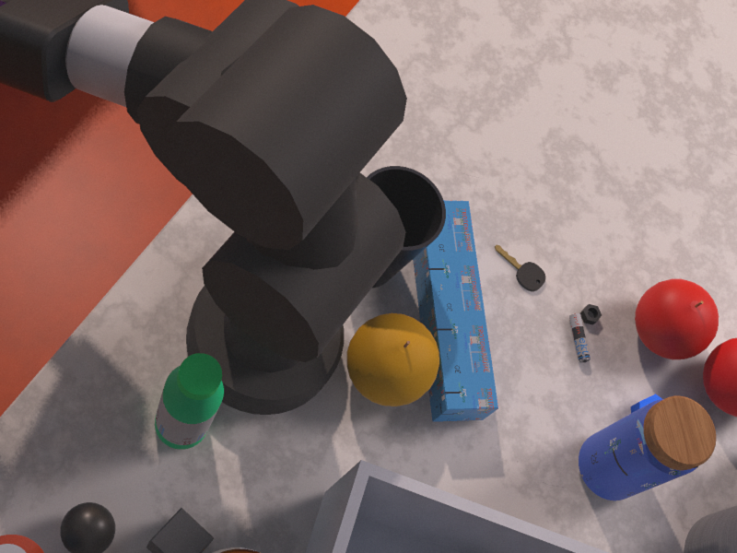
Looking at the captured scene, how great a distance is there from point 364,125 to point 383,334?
0.288 m

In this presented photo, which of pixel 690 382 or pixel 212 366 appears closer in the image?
pixel 212 366

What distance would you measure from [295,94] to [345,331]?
14.80 inches

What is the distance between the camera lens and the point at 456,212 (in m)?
0.956

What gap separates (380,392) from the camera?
86.3cm

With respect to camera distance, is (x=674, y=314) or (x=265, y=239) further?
(x=674, y=314)

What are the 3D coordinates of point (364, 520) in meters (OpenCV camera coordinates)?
(-0.003, 0.197, 0.869)

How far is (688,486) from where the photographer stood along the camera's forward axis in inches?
37.69

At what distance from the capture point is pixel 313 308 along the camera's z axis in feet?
2.256

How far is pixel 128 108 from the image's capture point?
2.307 ft

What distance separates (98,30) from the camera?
703 mm

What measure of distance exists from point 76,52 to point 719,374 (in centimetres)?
60.7

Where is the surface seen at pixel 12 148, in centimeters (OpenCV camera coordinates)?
(-61.8, -22.1, 186.9)

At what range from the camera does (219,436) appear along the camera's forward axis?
2.846 ft

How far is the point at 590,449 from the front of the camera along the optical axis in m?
0.915

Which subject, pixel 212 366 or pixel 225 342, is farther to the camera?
pixel 225 342

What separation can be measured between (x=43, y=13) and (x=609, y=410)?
0.580 m
